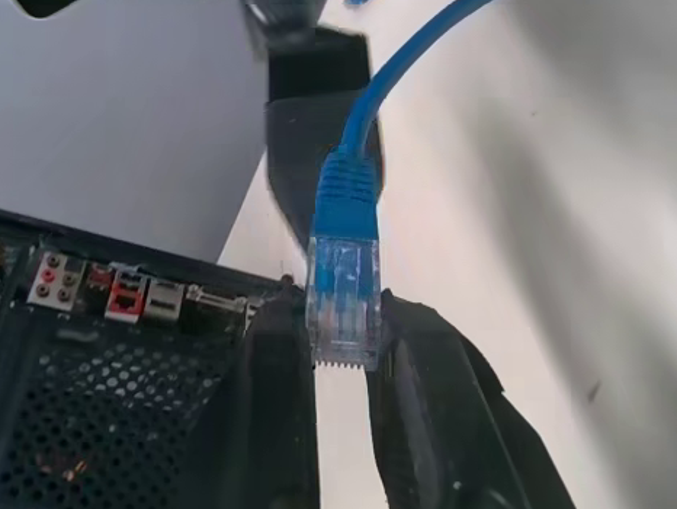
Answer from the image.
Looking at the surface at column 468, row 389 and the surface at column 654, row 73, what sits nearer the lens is the surface at column 468, row 389.
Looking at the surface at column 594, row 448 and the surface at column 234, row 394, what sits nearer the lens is the surface at column 234, row 394.
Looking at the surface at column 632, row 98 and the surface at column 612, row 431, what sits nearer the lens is the surface at column 612, row 431.
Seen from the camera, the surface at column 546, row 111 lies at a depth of 8.2 inches.
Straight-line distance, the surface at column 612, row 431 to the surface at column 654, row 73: 3.9 inches.
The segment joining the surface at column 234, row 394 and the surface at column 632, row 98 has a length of 6.1 inches.
